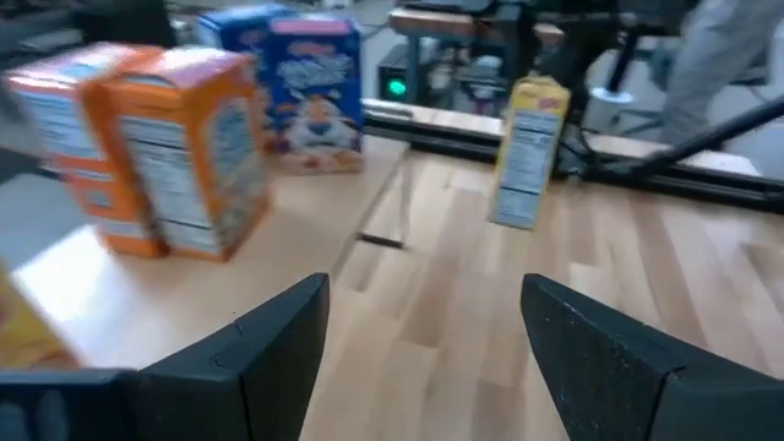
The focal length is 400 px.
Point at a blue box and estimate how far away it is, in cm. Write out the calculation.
Position in the image: (314, 66)
Endpoints: (273, 94), (361, 92)
Span in the image = sqrt((361 - 273)**2 + (94 - 92)**2) = 88 px
Real span ~ 6.9 cm
Distance from the camera = focal length * real span / span in the image = 400 * 6.9 / 88 = 31.4 cm
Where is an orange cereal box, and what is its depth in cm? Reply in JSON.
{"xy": [33, 349], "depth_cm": 17.0}
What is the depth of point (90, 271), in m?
0.260
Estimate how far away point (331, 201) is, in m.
0.330
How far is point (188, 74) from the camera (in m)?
0.207
